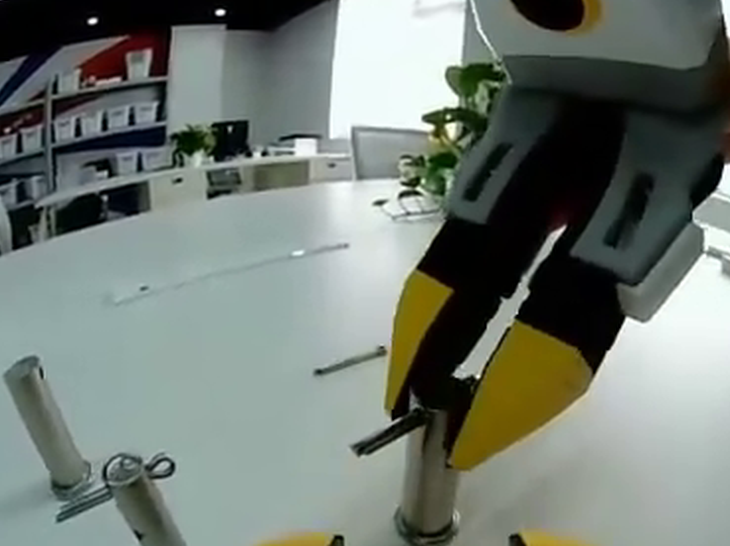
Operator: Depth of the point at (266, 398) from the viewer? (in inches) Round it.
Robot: 9 in
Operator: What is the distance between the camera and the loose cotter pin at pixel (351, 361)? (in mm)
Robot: 257 mm
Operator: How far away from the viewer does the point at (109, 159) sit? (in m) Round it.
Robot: 4.15 m
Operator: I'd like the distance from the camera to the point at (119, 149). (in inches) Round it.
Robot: 166 in
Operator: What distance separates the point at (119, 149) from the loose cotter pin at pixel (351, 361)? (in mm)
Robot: 5157 mm
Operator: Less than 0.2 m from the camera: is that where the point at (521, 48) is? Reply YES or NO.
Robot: YES
